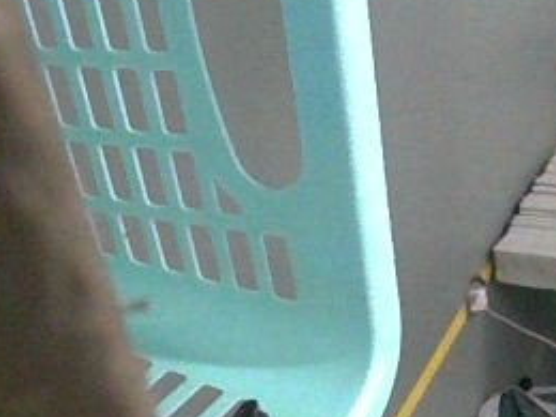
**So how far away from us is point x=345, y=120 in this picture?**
23.4 centimetres

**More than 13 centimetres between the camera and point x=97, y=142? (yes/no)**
yes

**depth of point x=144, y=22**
26.7 centimetres

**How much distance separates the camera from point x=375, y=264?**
25.3 centimetres

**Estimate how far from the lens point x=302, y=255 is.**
26.4 centimetres

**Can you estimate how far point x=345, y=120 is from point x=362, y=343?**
7.0 centimetres

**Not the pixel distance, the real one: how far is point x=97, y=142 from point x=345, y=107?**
10.1 centimetres

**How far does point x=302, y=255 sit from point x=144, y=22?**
8.5 centimetres

